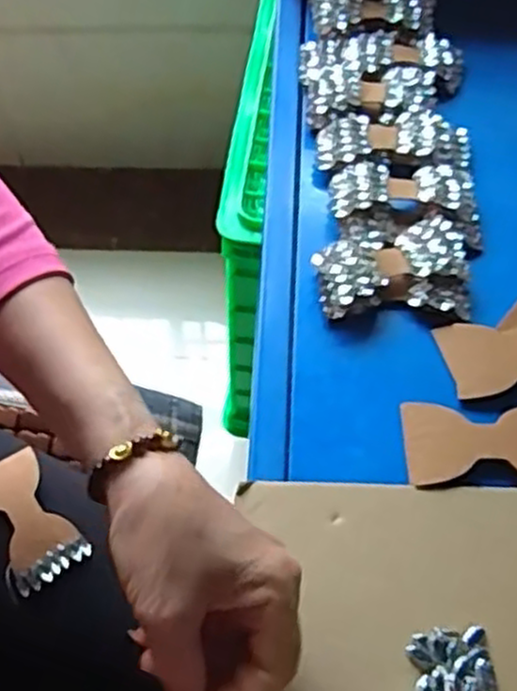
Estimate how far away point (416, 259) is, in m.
0.443
